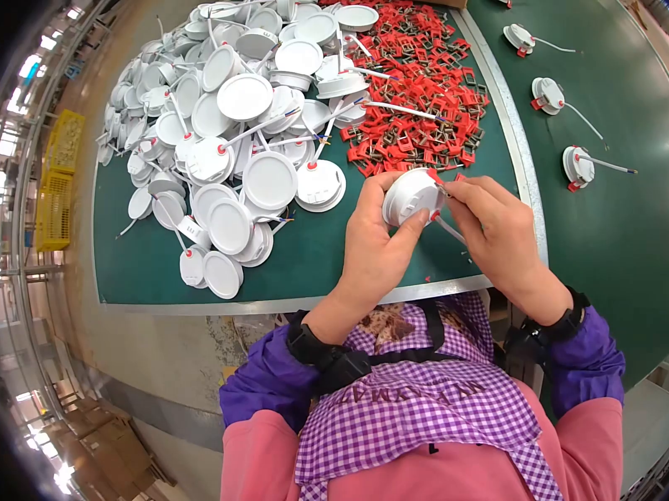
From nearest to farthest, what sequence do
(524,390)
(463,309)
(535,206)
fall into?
(524,390) < (535,206) < (463,309)

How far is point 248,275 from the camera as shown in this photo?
1.173 ft

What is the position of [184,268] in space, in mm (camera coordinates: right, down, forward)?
(-245, 29, 366)

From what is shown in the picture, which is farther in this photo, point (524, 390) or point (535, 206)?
point (535, 206)

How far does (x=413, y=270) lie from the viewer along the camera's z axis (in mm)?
323

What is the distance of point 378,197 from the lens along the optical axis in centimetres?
22.1

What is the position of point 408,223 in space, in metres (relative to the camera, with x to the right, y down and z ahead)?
(0.070, -0.025, 0.235)

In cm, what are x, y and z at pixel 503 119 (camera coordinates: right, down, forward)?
(25.3, -20.2, 28.9)

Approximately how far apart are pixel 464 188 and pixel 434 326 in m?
0.20

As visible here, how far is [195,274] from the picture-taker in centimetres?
36.0

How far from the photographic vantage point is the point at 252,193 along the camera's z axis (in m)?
0.30

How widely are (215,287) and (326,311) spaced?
201 mm

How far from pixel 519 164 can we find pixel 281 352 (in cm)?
40.3

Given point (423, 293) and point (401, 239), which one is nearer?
point (401, 239)

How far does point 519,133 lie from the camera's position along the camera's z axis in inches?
11.31

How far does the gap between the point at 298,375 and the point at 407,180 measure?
223 millimetres

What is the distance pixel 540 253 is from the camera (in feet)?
0.95

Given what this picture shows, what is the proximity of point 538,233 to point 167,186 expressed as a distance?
0.61 metres

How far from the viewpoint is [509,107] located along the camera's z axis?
0.944ft

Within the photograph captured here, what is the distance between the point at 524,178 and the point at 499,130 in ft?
0.27

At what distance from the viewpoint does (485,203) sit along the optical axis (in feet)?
0.58

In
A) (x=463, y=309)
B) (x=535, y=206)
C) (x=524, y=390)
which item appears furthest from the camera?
(x=463, y=309)
